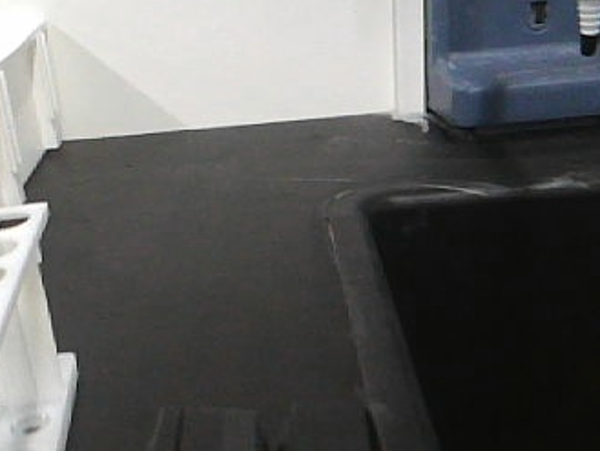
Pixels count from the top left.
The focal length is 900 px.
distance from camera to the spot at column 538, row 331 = 697 millimetres
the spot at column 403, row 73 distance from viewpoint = 832 millimetres
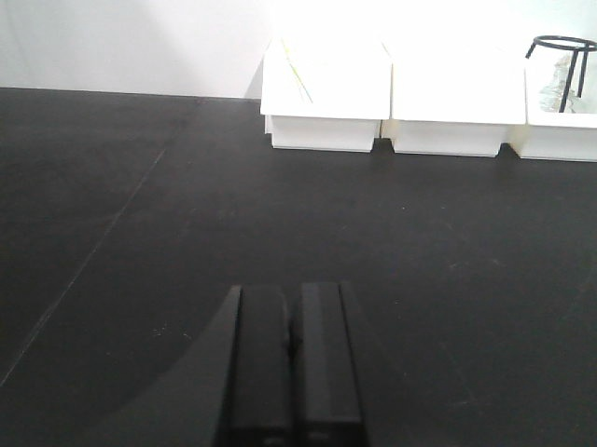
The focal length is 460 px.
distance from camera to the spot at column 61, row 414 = 266 millimetres
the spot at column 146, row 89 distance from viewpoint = 794 millimetres
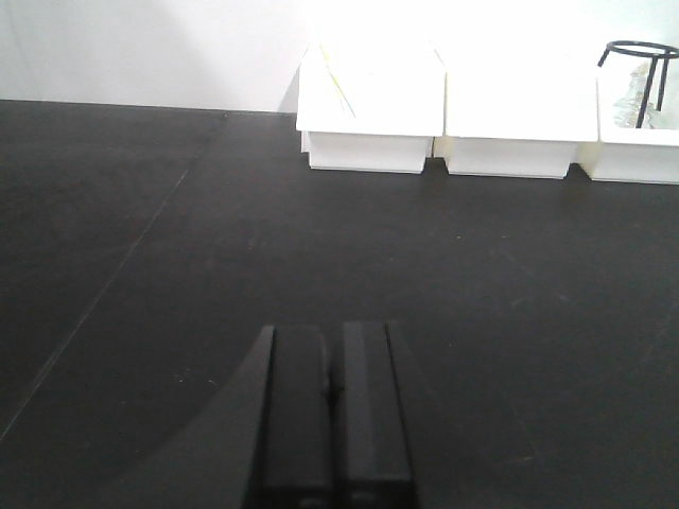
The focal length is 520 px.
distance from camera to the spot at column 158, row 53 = 756 millimetres
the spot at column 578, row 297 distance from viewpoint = 406 millimetres
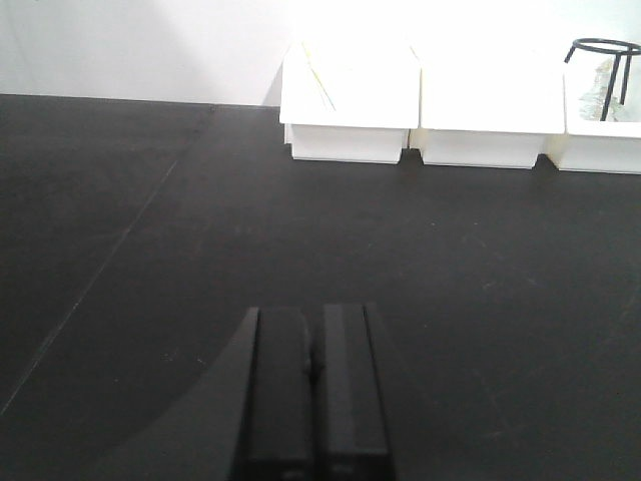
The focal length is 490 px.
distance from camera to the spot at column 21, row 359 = 317 millimetres
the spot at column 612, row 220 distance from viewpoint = 495 millimetres
